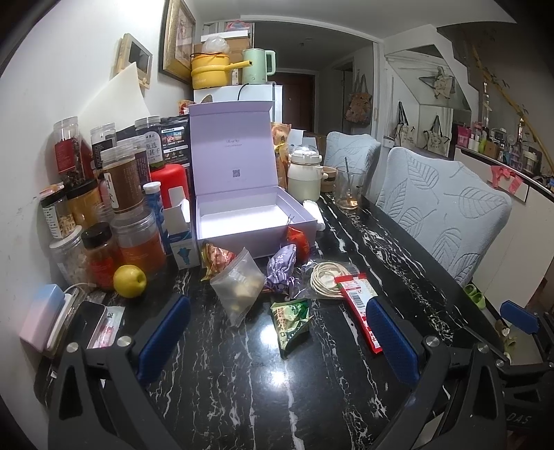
> Distance from point (357,110) to the lemon @ (129,280) (cm)?
255.3 centimeters
> Checking: how far is point (159,79) from my camera right now (cm)?
63.8 centimeters
> Can you see whether the open lilac box @ (242,215) or the lemon @ (129,280) is farther from the camera?
the open lilac box
> What's the camera depth reading for point (230,405) (cm)?
16.2 centimeters
> What's the range from the camera to the green packet @ (290,320) (cm)?
24.7 centimeters
> What's the distance from my viewpoint to the black marble table @ (242,388) (cm)?
18.2 centimeters
> How much distance separates the camera from the purple pouch @ (281,267) (cm)?
28.5 centimeters
> Which one's further back, point (413,200) or point (375,392)?
point (413,200)
